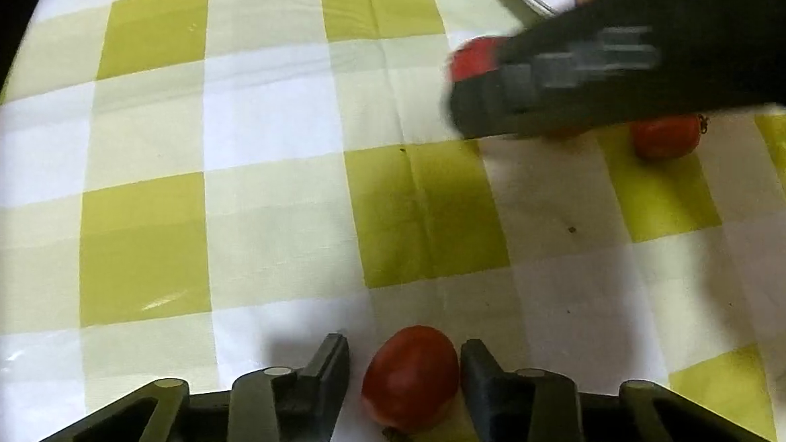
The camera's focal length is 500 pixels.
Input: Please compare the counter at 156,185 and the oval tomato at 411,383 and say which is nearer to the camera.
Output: the oval tomato
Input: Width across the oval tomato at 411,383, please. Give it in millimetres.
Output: about 33 millimetres
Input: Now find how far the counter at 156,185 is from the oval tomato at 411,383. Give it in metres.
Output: about 0.125 metres
